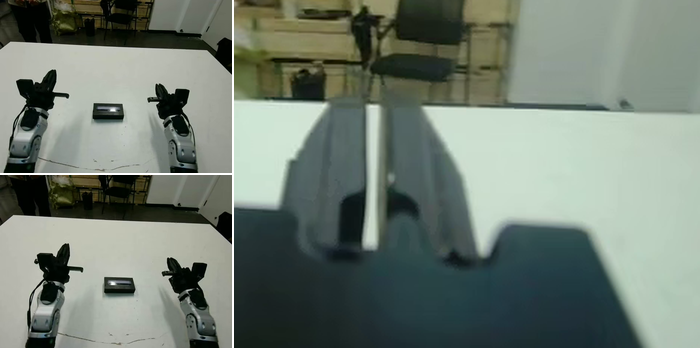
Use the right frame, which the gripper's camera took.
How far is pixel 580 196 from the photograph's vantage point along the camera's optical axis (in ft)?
1.40

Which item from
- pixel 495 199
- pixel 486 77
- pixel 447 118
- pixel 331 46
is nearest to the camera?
pixel 495 199

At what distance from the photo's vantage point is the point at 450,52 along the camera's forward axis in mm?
2609

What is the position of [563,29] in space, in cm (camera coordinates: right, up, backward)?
(54.9, 85.0, -269.3)

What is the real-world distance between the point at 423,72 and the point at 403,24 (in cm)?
38.6

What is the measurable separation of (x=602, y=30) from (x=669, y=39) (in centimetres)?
35.2

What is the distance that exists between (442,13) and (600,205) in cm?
229.7

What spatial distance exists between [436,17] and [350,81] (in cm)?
66.1

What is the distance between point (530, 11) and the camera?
264.6cm

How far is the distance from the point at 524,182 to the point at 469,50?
2.58 meters

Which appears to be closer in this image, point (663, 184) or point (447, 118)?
point (663, 184)

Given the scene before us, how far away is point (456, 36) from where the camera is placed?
8.379 ft

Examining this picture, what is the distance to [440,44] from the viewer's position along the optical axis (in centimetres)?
256.6

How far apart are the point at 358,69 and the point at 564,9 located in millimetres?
1241

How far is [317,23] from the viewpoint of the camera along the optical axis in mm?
2470

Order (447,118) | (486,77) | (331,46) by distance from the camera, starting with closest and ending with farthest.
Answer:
(447,118)
(331,46)
(486,77)

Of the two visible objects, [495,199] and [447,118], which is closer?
[495,199]

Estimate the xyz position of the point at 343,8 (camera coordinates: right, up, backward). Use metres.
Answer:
(-0.769, 1.068, -2.675)

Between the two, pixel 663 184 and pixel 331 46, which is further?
pixel 331 46

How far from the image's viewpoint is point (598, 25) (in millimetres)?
2689

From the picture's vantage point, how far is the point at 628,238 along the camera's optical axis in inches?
14.71

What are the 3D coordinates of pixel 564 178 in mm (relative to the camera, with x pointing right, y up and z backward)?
(91, -3, -458)

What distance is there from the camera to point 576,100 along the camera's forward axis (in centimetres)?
288.1
